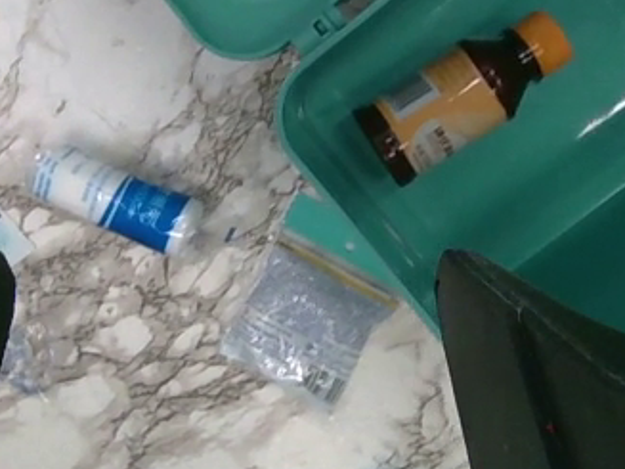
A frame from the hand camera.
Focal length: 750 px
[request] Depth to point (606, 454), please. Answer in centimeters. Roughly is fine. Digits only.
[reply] 8
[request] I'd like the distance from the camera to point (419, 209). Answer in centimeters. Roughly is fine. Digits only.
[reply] 39
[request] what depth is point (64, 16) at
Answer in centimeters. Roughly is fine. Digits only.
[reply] 37
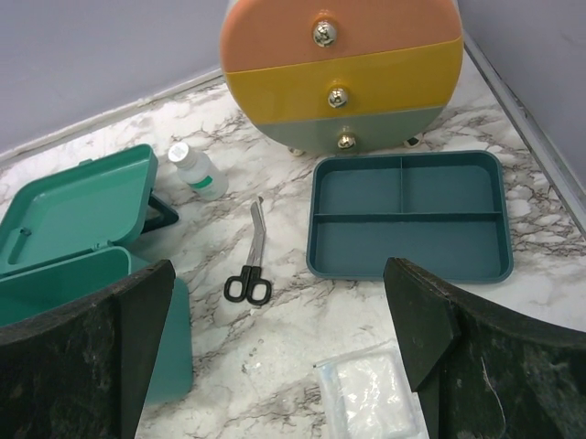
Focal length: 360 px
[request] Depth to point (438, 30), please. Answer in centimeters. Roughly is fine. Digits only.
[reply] 29
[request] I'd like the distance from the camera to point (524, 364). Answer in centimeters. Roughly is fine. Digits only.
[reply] 6
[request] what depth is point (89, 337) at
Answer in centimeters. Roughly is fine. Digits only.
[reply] 9
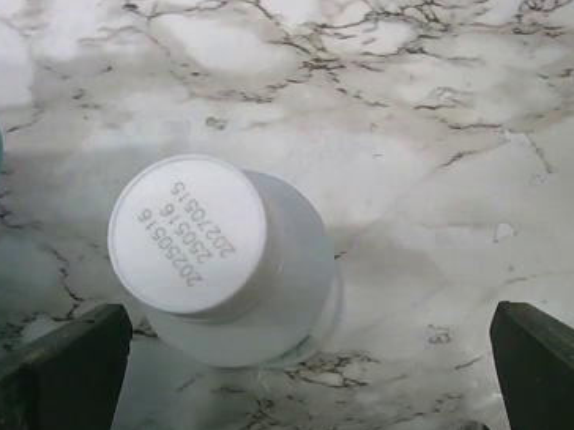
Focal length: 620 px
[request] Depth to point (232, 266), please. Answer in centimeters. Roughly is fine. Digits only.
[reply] 11
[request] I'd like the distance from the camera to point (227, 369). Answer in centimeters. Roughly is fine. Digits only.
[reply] 20
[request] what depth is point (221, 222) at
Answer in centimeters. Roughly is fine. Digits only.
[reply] 11
